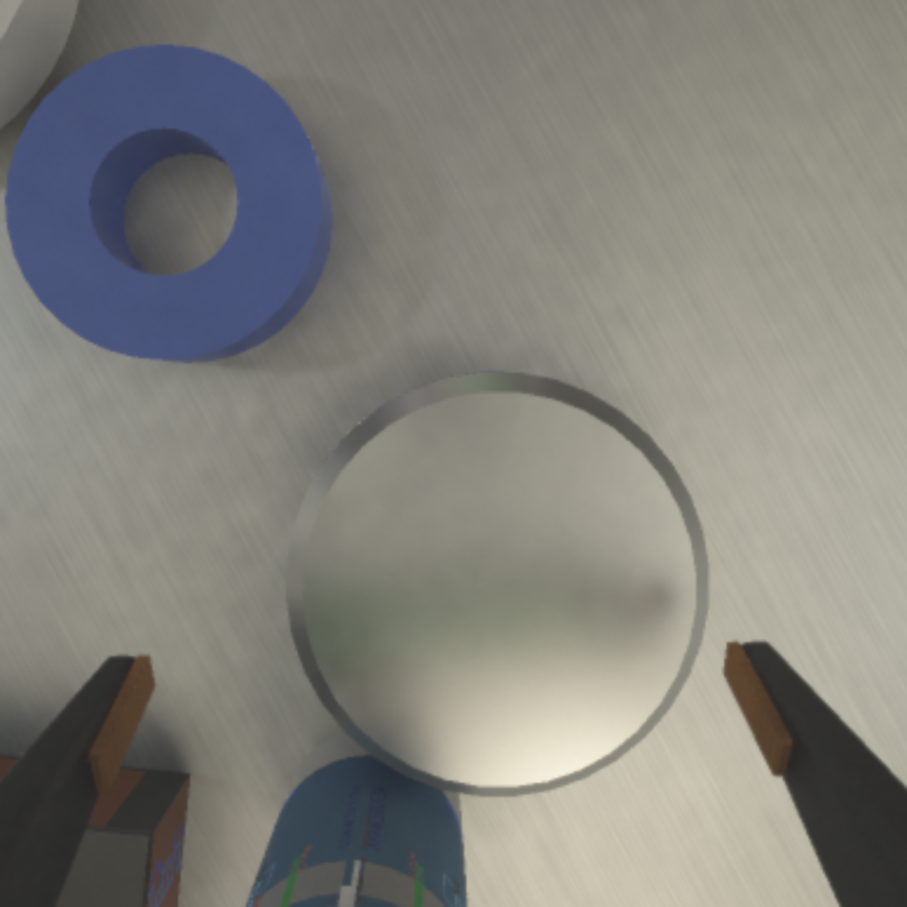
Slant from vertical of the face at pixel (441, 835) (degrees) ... 0 degrees
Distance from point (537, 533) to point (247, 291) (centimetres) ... 8.0 centimeters
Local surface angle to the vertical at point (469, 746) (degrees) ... 90 degrees
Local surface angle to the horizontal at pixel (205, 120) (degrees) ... 1 degree
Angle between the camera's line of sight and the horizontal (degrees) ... 85 degrees
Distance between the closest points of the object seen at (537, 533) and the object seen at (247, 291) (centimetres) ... 3.0 centimeters
